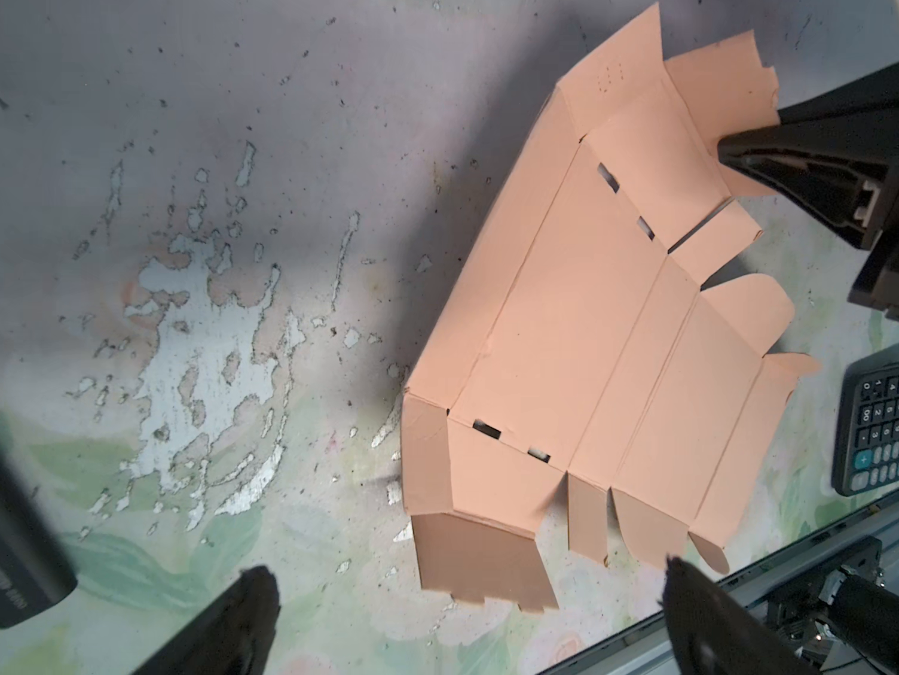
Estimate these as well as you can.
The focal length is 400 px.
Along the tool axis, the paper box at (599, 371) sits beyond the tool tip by 5.9 in.
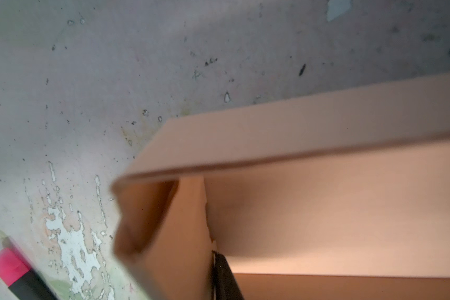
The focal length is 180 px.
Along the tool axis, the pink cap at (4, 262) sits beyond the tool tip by 1.9 in.
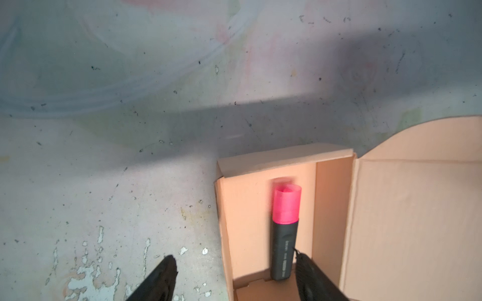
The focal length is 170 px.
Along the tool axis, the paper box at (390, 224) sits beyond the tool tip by 1.5 in.
